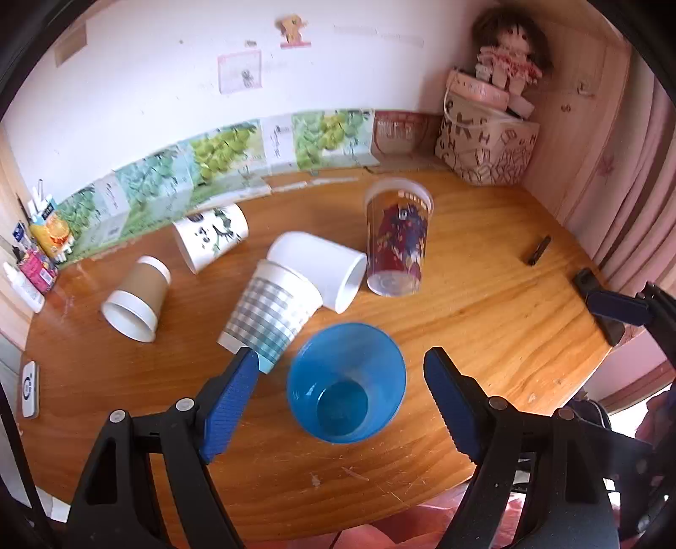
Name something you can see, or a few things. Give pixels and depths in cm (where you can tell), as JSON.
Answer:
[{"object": "wooden table", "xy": [486, 296], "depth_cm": 28.6}, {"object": "small dark stick", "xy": [538, 251], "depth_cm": 32.4}, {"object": "brown-sleeved cup", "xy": [135, 298], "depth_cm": 20.5}, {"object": "blue translucent cup", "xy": [347, 382], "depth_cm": 22.5}, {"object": "panda cup", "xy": [211, 241], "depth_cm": 27.3}, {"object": "doll", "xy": [512, 62]}]

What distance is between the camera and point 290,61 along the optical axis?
0.304 m

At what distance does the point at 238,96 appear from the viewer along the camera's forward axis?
32.8 centimetres

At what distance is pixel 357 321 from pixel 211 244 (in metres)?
0.187

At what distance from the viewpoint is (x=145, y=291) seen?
221 mm

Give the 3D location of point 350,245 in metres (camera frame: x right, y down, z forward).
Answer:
(0.015, -0.048, 0.331)

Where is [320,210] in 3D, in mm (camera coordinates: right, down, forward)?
(-28, -108, 375)

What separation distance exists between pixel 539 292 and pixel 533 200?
292 mm

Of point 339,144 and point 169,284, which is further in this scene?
point 339,144

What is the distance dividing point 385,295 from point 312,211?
17.5cm

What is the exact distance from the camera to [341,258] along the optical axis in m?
0.241

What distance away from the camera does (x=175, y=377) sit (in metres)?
0.217

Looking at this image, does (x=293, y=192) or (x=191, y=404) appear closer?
(x=191, y=404)

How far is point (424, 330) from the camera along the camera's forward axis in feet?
0.851

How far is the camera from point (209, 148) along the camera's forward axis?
1.254ft

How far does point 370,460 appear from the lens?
182 mm

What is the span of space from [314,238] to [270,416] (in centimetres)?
17.8

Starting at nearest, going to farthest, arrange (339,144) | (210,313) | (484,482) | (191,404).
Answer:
(484,482) < (191,404) < (210,313) < (339,144)
